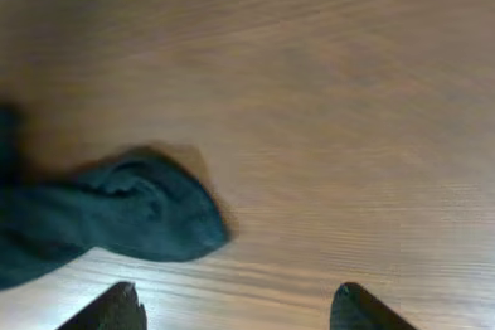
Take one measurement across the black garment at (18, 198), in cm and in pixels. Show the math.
Actual size: about 16.0 cm
Edge pixels: (3, 106), (32, 278)
Size in pixels = sqrt((32 - 3)^2 + (278 - 106)^2) = 174 px
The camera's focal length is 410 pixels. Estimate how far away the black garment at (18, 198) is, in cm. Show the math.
Distance = focal length * actual size / size in pixels = 410 * 16.0 / 174 = 37.7 cm
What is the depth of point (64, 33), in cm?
31.9
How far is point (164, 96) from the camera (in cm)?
29.3
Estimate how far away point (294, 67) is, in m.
0.249
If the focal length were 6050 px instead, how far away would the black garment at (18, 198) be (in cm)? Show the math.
Distance = focal length * actual size / size in pixels = 6050 * 16.0 / 174 = 556.3 cm
